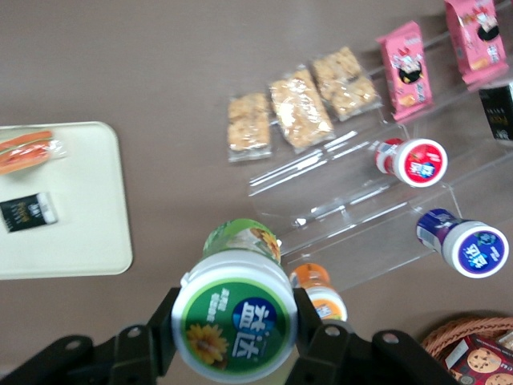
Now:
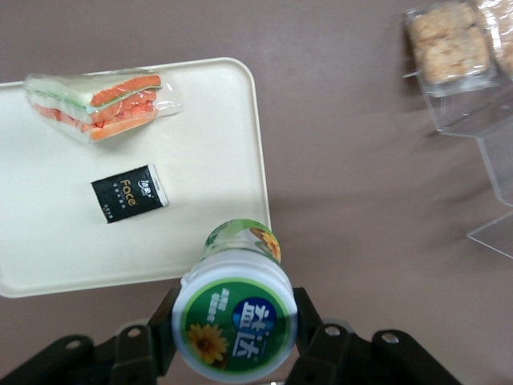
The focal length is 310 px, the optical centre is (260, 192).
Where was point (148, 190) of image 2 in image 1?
[36, 211]
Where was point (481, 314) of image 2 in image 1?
hidden
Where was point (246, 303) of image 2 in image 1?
moved
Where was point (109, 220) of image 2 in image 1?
[10, 230]
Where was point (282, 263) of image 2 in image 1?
[142, 272]
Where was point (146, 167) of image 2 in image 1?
[36, 195]
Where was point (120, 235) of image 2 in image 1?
[22, 241]
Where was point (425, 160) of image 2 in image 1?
[249, 202]
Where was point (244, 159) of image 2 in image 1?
[112, 193]
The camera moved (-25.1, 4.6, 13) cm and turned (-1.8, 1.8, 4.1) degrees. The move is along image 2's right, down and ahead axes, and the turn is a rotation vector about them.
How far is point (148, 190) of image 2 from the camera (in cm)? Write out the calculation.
In image 1: (36, 211)
Lens distortion: small
Without the rotation = (36, 211) rotated by (1.8, -1.8, -4.1) degrees = (23, 218)
Parallax in x = 23 - 148 = -125 px
Pixels from centre = 23 - 260 = -237 px
Depth = (focal length * move right - pixels from centre * move ahead) / parallax = (310 * (-25.1) - (-237) * 13) / (-125) = (-7781 - (-3081)) / (-125) = -4700 / (-125) = 37.6 cm
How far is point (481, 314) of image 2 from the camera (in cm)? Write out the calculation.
In image 1: hidden, so can't triangulate
Depth ≈ 45.2 cm
